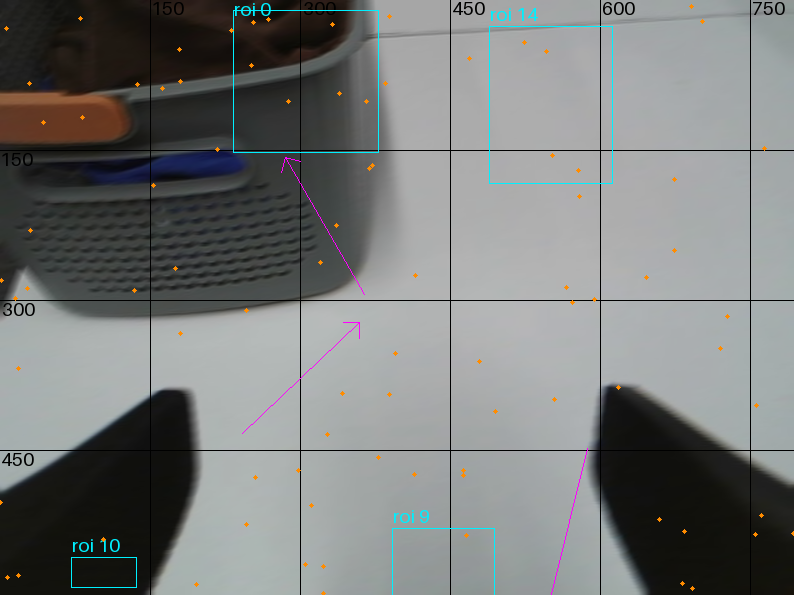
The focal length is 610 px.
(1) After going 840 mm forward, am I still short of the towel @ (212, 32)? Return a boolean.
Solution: False
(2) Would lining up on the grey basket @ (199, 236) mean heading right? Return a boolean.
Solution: False
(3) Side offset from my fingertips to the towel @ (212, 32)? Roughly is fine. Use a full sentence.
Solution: The arm's lateral step to align the jaws with the towel @ (212, 32) is 132 mm left.
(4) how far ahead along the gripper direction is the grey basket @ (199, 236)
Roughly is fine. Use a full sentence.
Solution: In the gripper's forward direction, the gap from the tips to the grey basket @ (199, 236) measures 260 mm.
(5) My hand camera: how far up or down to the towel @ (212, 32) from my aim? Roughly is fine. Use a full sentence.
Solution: The gripper's vertical error to the towel @ (212, 32), expressed in its own frame, is 75 mm up.
